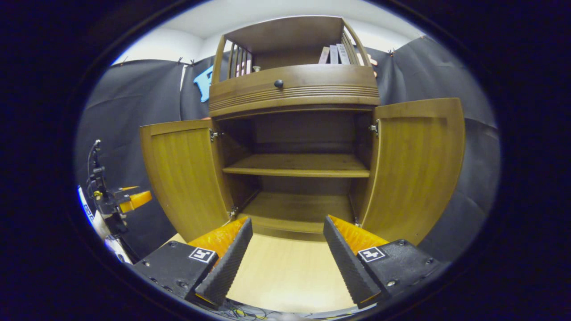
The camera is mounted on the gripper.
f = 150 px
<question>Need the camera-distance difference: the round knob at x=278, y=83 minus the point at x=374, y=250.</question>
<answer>11 inches</answer>
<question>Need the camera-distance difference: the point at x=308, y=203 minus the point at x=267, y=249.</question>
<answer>9 inches</answer>
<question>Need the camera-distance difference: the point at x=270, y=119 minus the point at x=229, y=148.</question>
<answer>7 inches</answer>
